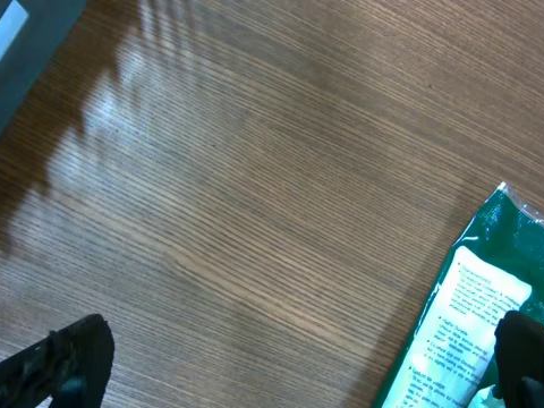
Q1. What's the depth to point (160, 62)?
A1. 21.6 centimeters

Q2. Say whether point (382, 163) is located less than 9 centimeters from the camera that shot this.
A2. no

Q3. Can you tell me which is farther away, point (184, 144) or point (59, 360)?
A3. point (184, 144)

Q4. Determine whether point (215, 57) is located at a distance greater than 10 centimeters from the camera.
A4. yes

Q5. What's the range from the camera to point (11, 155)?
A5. 20.8 centimeters

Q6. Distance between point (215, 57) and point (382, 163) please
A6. 11.7 centimeters

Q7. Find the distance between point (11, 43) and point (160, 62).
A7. 6.7 centimeters

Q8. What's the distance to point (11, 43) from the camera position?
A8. 18.6 centimeters

